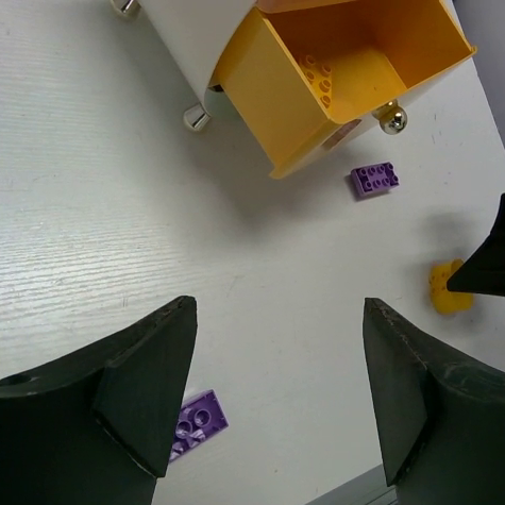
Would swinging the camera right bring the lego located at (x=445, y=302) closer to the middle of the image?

yes

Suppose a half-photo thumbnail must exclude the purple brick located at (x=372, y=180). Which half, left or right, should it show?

left

